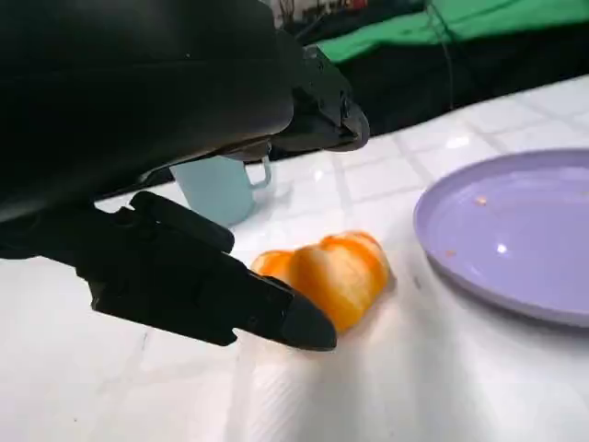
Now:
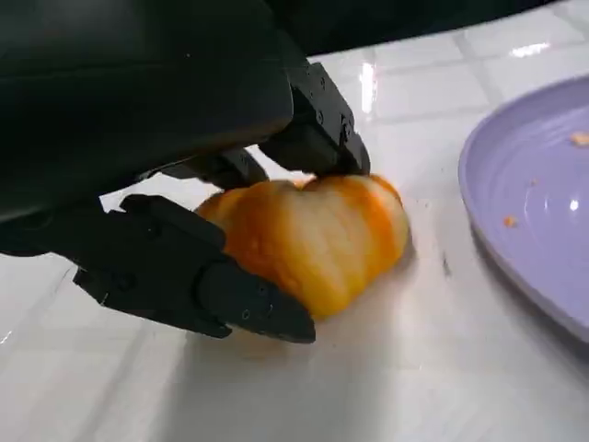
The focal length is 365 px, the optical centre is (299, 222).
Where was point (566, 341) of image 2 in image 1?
[489, 309]
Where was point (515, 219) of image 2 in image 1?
[453, 251]
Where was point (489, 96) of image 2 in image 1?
[422, 177]
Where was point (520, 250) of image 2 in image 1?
[457, 267]
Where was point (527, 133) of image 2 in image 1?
[449, 200]
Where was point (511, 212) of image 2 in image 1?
[449, 247]
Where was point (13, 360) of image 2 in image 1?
[130, 394]
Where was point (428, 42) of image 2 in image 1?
[374, 142]
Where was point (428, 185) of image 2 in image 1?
[396, 239]
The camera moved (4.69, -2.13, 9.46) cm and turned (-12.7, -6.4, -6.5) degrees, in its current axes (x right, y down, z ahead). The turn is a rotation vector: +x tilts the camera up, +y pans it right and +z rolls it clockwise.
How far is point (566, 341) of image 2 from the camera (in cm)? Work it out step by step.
Same point in image 1: (489, 309)
Lens distortion: small
With the camera's turn undone = (489, 309) rotated by (12.7, 6.4, 6.5) degrees = (529, 253)
Parallax in y = 253 - 341 = -88 px
Pixels from centre = 253 - 222 = 31 px
Depth = (focal length * move down - pixels from centre * move ahead) / parallax = (365 * (-2.13) - 31 * 9.46) / (-88) = (-777.45 - 293.26) / (-88) = -1070.71 / (-88) = 12.2 cm
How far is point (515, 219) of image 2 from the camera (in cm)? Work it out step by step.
Same point in image 1: (453, 251)
Lens distortion: small
With the camera's turn undone = (453, 251) rotated by (12.7, 6.4, 6.5) degrees = (504, 190)
Parallax in y = 190 - 219 = -29 px
Pixels from centre = 190 - 222 = -32 px
Depth = (focal length * move down - pixels from centre * move ahead) / parallax = (365 * (-2.13) - (-32) * 9.46) / (-29) = (-777.45 - (-302.72)) / (-29) = -474.73 / (-29) = 16.4 cm
